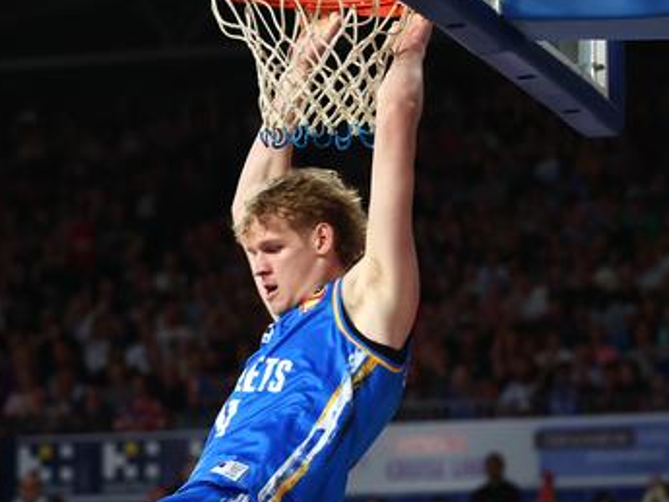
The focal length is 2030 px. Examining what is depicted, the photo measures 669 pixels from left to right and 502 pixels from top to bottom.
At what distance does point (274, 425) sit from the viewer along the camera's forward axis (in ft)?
17.7

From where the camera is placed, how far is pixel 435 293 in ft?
57.1

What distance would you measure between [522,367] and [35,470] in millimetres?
3881

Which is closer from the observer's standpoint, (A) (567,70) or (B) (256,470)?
(B) (256,470)

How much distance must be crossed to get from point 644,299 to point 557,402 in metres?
1.73

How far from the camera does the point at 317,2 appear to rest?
6750 mm

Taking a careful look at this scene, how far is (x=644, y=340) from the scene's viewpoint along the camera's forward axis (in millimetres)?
15845

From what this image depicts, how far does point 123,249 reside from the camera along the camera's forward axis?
20044 millimetres

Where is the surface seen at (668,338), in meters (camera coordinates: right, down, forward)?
(2.59, 0.68, 15.96)

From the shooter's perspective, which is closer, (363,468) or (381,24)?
(381,24)

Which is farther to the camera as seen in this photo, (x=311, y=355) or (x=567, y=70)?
(x=567, y=70)

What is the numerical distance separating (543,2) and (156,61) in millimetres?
17824

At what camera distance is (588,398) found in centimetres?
1516

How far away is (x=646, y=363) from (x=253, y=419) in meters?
10.7

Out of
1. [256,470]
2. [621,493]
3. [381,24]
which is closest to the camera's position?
[256,470]

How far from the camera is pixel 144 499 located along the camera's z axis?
15495mm

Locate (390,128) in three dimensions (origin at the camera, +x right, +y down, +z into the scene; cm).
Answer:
(15, -32, 540)

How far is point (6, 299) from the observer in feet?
63.3

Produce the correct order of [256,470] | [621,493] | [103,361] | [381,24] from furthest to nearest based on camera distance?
[103,361] > [621,493] > [381,24] > [256,470]

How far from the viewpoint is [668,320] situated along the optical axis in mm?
16013

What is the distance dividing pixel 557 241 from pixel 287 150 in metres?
11.3

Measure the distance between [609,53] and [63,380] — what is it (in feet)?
34.5

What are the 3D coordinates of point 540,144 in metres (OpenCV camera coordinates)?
(1.97, -1.03, 19.67)
